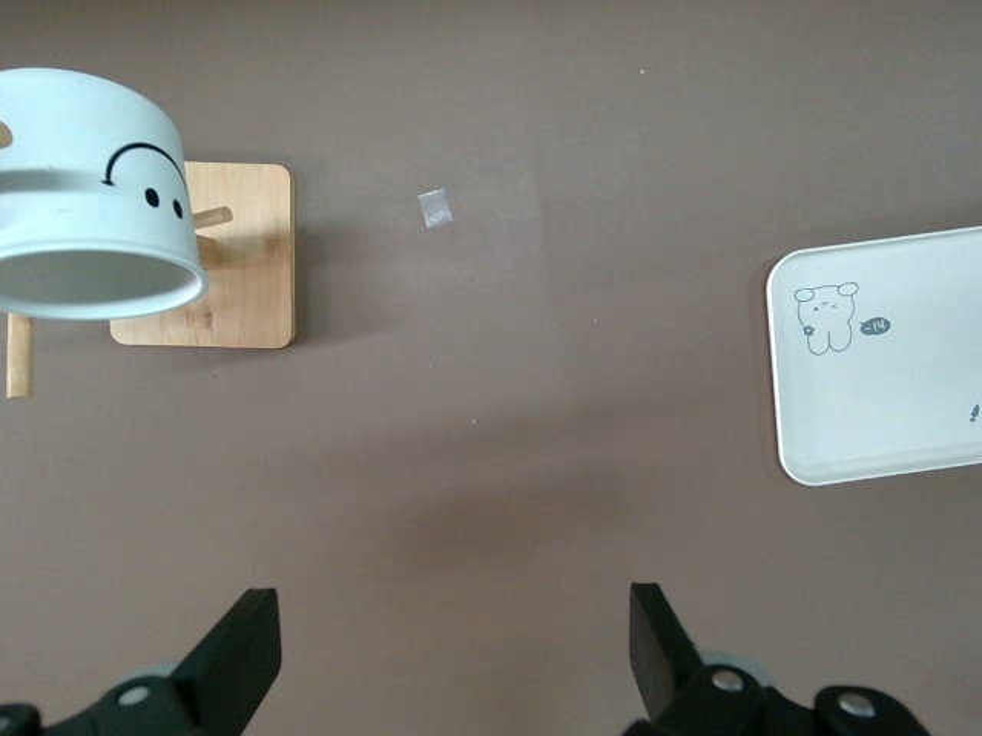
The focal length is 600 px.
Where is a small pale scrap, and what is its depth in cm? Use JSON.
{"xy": [434, 203], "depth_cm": 52.6}
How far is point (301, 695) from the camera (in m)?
0.575
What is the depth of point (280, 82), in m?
0.512
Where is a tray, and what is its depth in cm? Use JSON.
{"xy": [875, 321], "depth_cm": 54.3}
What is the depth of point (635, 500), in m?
0.560
